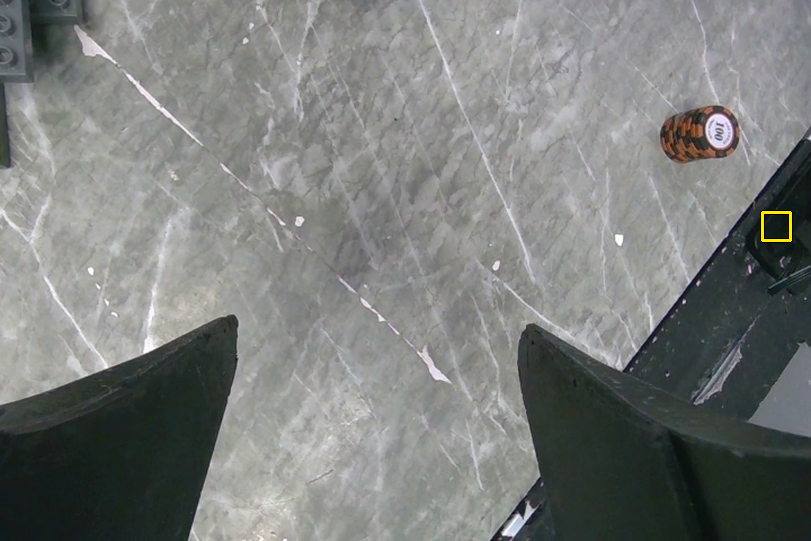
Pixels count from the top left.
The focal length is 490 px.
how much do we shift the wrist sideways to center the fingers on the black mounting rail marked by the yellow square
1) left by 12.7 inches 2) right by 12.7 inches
2) right by 12.7 inches
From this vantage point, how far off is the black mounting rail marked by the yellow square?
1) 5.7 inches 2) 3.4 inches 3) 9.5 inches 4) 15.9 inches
4) 15.9 inches
